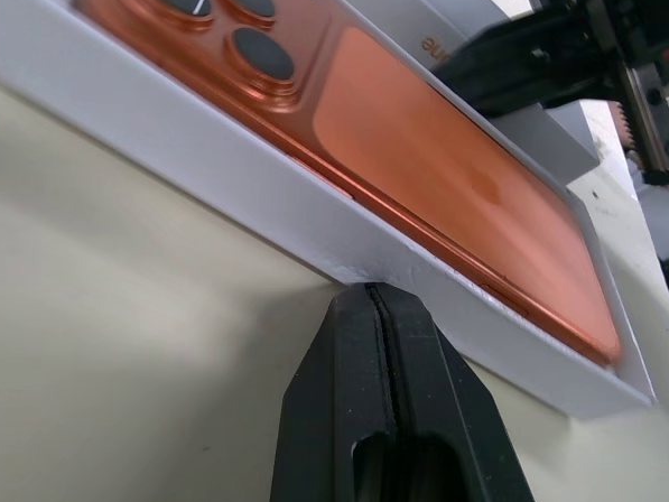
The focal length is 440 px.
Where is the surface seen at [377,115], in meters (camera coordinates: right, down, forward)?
(0.011, -0.034, 0.111)

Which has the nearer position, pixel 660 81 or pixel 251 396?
pixel 251 396

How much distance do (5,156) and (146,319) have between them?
0.04 meters

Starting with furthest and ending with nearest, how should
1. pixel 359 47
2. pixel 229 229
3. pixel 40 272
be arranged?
pixel 359 47 > pixel 229 229 > pixel 40 272

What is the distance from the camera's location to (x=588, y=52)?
0.15 metres

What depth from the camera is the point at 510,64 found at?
6.36 inches

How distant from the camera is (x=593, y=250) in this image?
0.16 meters

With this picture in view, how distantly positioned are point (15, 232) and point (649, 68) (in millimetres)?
183

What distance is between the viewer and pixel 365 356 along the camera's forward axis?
65 millimetres

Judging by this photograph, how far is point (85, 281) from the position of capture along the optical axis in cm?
7.1

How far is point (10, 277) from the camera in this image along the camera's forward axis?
0.07 meters

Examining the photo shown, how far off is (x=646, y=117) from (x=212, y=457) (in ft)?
0.56

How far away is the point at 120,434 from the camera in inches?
2.55

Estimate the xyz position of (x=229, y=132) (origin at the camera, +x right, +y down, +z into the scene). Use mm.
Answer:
(-18, -21, 77)

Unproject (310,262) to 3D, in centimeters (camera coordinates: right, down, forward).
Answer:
(-0.5, 0.3, 9.6)

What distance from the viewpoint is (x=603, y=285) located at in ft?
0.48

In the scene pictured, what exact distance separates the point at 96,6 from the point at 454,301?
0.09 m

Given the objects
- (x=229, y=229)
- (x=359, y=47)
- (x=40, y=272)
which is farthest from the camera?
(x=359, y=47)

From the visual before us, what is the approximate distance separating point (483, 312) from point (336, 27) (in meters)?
0.09

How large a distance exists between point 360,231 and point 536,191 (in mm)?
98

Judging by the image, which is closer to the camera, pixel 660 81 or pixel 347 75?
pixel 347 75

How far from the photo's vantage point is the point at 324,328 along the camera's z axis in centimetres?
7.5
